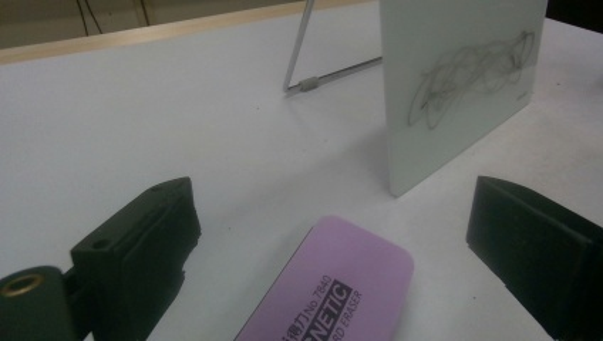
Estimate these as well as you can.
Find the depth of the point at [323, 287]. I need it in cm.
13.1
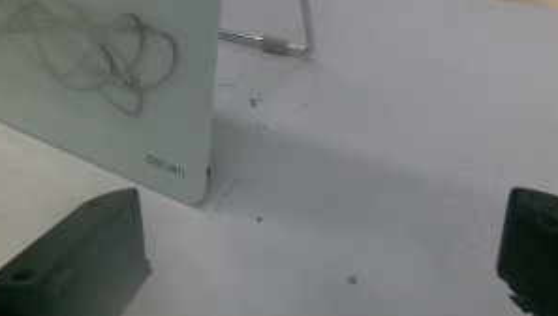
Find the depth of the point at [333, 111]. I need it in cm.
22.8
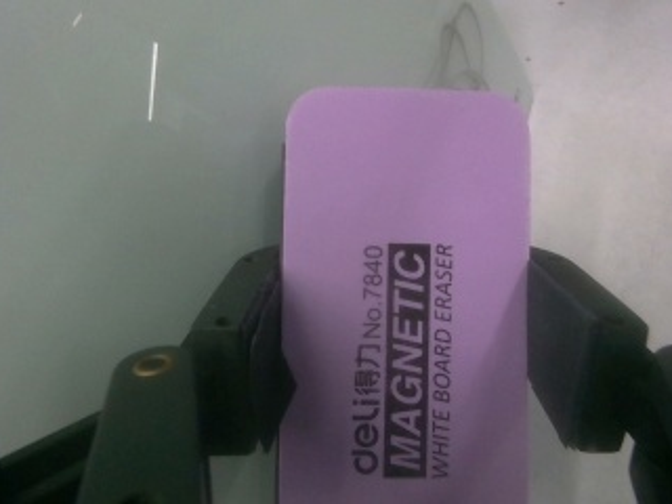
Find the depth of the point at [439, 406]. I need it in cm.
7.9
